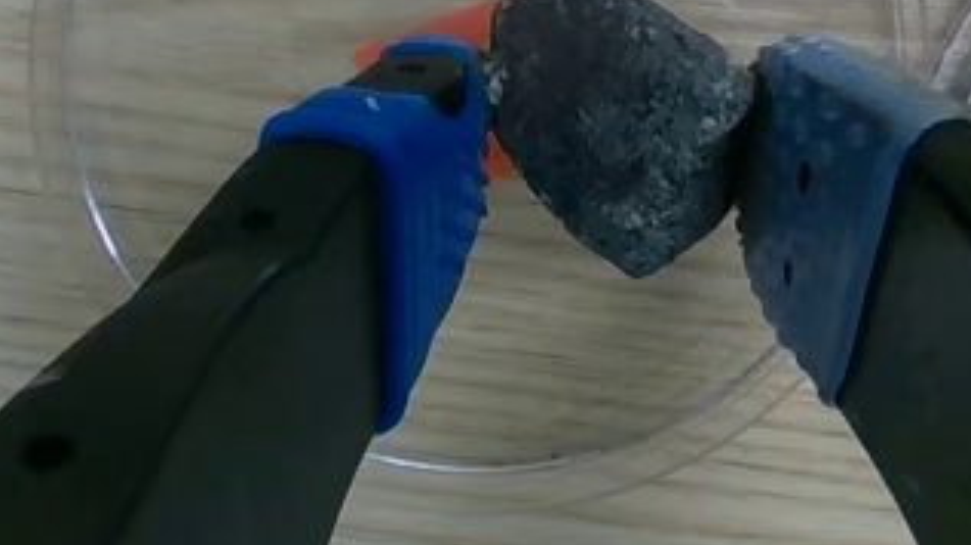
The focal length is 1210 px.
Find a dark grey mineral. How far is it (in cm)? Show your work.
Position in the image: (620, 105)
Edge pixels: (495, 40), (729, 196)
Size in pixels = √((729 - 495)² + (196 - 40)²) = 281 px
True size ≈ 3.3 cm
Distance = focal length × true size / size in pixels = 1210 × 3.3 / 281 = 14.2 cm
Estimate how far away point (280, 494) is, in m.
0.10
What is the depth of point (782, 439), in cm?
14.6
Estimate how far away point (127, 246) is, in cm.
14.0
